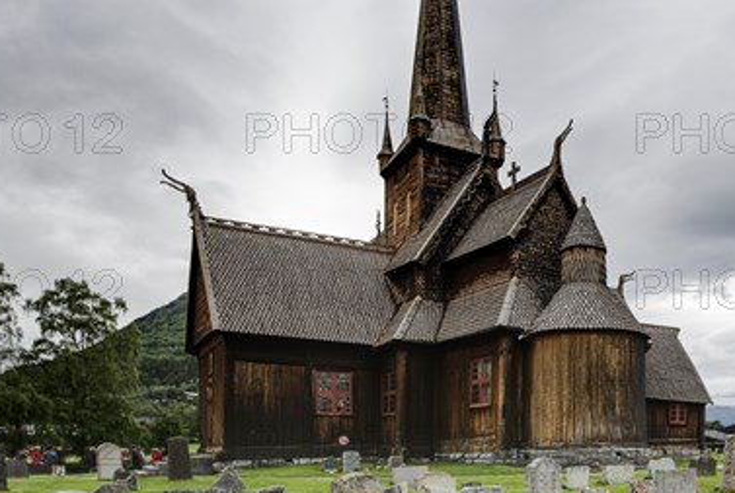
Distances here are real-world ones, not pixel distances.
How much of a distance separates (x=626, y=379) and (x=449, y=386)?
713 centimetres

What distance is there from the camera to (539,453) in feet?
87.8

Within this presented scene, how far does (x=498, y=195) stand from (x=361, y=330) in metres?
7.97

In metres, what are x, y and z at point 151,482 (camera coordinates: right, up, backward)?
(-5.85, -6.40, -23.84)

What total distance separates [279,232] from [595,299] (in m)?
14.1

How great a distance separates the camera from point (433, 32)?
39.7 m

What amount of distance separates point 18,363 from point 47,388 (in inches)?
83.1

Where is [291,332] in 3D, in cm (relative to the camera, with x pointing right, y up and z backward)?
(-269, -306, -3060)

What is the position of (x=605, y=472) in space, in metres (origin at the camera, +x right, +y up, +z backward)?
(5.92, -5.61, -20.70)

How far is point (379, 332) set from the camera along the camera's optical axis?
107 feet

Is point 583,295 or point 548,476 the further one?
point 583,295

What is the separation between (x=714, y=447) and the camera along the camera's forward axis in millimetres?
45774

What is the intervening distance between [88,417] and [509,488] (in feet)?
98.7

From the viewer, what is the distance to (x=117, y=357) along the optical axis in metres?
48.1

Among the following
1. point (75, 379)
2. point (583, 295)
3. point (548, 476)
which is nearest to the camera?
point (548, 476)

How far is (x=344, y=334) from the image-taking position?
31.7 meters

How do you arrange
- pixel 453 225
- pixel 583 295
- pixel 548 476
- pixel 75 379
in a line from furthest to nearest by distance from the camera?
pixel 75 379 → pixel 453 225 → pixel 583 295 → pixel 548 476

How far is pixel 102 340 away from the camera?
47064 mm

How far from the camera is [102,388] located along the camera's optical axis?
45.4m

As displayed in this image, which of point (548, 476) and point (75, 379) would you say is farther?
point (75, 379)

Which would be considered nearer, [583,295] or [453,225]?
[583,295]

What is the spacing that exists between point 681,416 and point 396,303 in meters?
15.0

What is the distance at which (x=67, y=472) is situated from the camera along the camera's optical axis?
1327 inches
